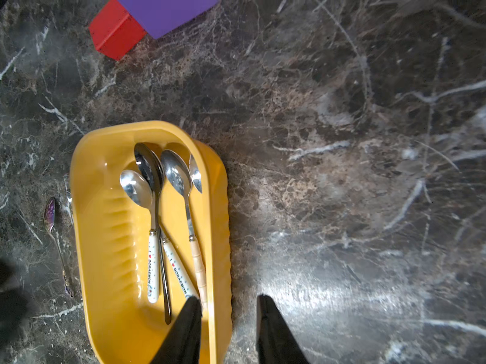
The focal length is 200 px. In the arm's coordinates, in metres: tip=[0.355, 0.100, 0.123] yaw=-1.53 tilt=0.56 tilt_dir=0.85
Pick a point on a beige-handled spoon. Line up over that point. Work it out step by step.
Beige-handled spoon: pixel (175, 166)
Where the gripper would land: (276, 233)
Offset right in the picture ≈ -0.098 m
Offset up in the picture ≈ 0.060 m
Picture right, in the arm's axes = (cos(yaw), sin(yaw)) = (cos(-1.53), sin(-1.53)) = (0.041, -0.999)
Picture up, in the arm's axes = (-sin(yaw), cos(yaw)) = (0.999, 0.041)
Move = offset right × picture right + offset up × picture up = -0.098 × (0.041, -0.999) + 0.060 × (0.999, 0.041) = (0.056, 0.100) m
Goal = tip + move = (0.355, 0.100) + (0.056, 0.100) = (0.411, 0.200) m
Length of the move = √(0.056² + 0.100²) = 0.115 m
Lined up before moving (within 0.02 m)? 0.115 ≥ 0.02, so no
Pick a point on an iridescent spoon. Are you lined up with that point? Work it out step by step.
Iridescent spoon: pixel (50, 209)
Where the gripper would land: (276, 233)
Offset right in the picture ≈ -0.368 m
Offset up in the picture ≈ -0.006 m (measured in the arm's xy plane; from this camera angle, the point appears above the landing spot)
Picture right, in the arm's axes = (cos(yaw), sin(yaw)) = (cos(-1.53), sin(-1.53)) = (0.041, -0.999)
Picture up, in the arm's axes = (-sin(yaw), cos(yaw)) = (0.999, 0.041)
Move = offset right × picture right + offset up × picture up = -0.368 × (0.041, -0.999) + (-0.006) × (0.999, 0.041) = (-0.021, 0.367) m
Goal = tip + move = (0.355, 0.100) + (-0.021, 0.367) = (0.334, 0.467) m
Length of the move = √((-0.021)² + 0.367²) = 0.368 m
Lined up (within 0.02 m)? 0.368 ≥ 0.02, so no
